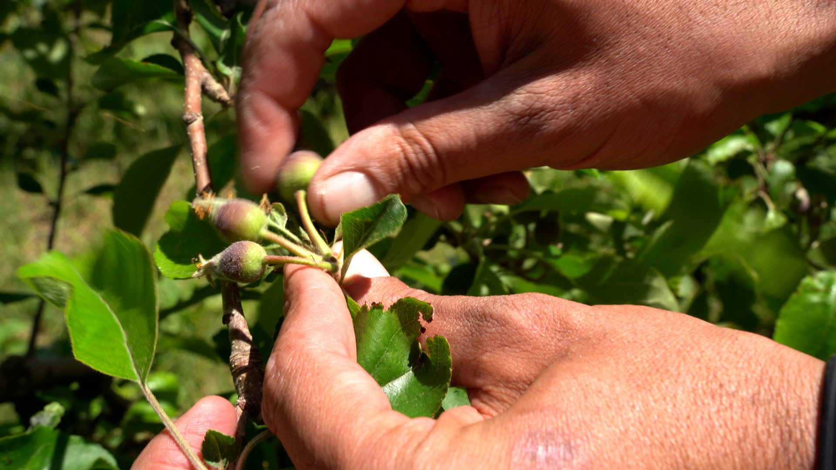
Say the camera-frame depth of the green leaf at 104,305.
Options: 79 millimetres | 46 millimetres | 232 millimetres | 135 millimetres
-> 232 millimetres
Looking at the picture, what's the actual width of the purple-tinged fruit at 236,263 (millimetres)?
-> 11 millimetres
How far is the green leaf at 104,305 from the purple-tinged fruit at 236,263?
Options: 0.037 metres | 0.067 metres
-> 0.037 metres
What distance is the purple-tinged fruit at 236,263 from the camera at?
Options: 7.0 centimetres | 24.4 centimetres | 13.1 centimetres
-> 24.4 centimetres
